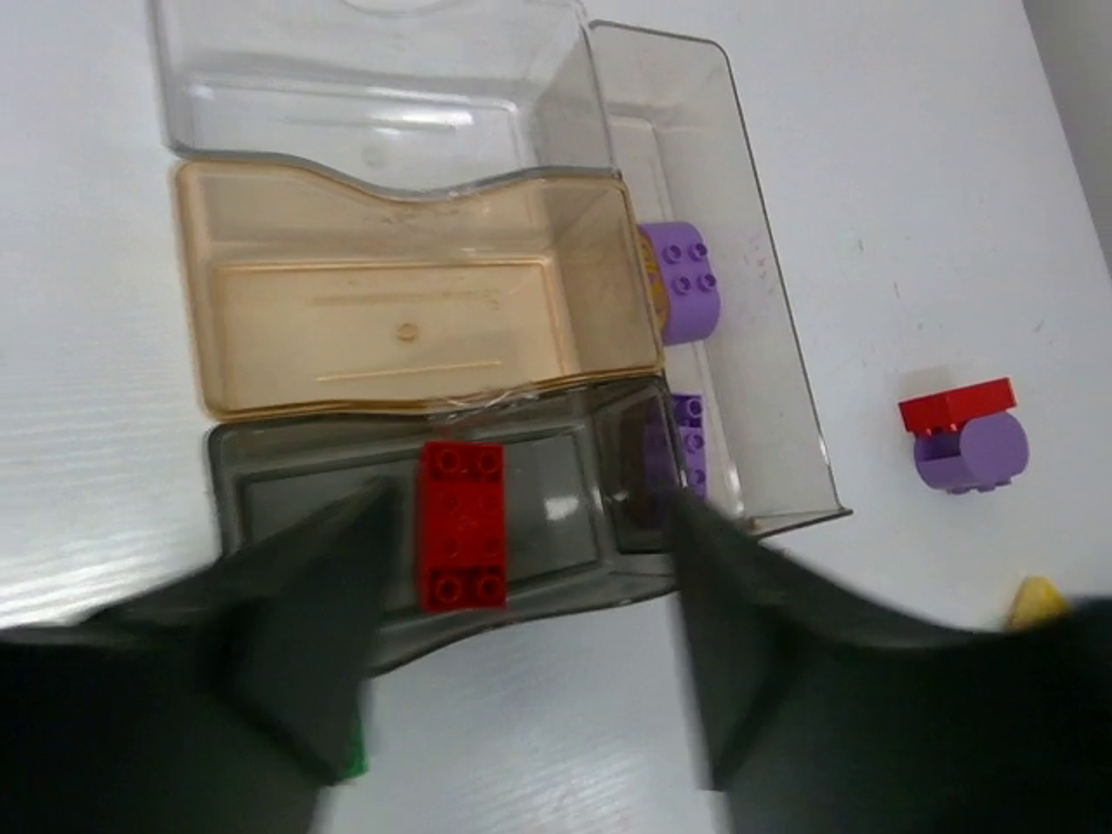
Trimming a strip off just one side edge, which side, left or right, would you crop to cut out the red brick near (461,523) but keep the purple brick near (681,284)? Left
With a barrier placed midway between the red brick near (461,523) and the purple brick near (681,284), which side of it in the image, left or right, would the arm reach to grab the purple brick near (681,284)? Right
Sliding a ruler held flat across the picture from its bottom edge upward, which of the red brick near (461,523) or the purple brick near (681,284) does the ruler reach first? The red brick
